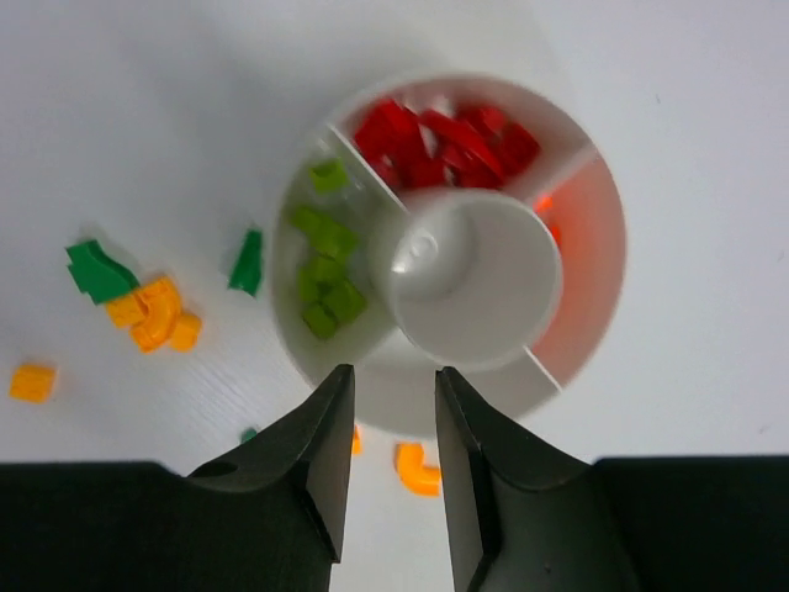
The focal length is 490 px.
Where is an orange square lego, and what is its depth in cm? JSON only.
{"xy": [31, 382], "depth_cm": 25.4}
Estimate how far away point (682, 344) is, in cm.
33.2
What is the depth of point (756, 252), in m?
0.324
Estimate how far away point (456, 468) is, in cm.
9.1
